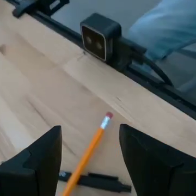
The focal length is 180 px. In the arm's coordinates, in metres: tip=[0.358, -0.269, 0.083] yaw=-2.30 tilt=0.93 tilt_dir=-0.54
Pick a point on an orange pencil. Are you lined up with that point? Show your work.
Orange pencil: at (87, 152)
Where the gripper would land, going straight down: (102, 161)
Error right in the image ≈ -0.014 m
Error up in the image ≈ 0.008 m
Image right, in the arm's axes = (cos(yaw), sin(yaw)) = (cos(-2.30), sin(-2.30)) = (-0.666, -0.746)
Image up, in the arm's axes = (-sin(yaw), cos(yaw)) = (0.746, -0.666)
Move = error right · image right + error up · image up = -0.014 · (-0.666, -0.746) + 0.008 · (0.746, -0.666) = (0.015, 0.005) m
Goal = tip + move = (0.358, -0.269) + (0.015, 0.005) = (0.373, -0.264) m
Length of the move = √(0.015² + 0.005²) = 0.016 m
Lined up (within 0.02 m)? 0.016 < 0.02, so yes
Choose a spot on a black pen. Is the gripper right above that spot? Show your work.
Black pen: at (96, 178)
Where the gripper would land, going straight down: (102, 161)
Error right in the image ≈ -0.007 m
Error up in the image ≈ -0.016 m
Image right, in the arm's axes = (cos(yaw), sin(yaw)) = (cos(-2.30), sin(-2.30)) = (-0.666, -0.746)
Image up, in the arm's axes = (-sin(yaw), cos(yaw)) = (0.746, -0.666)
Move = error right · image right + error up · image up = -0.007 · (-0.666, -0.746) + (-0.016) · (0.746, -0.666) = (-0.007, 0.016) m
Goal = tip + move = (0.358, -0.269) + (-0.007, 0.016) = (0.351, -0.253) m
Length of the move = √((-0.007)² + 0.016²) = 0.017 m
Lined up (within 0.02 m)? 0.017 < 0.02, so yes
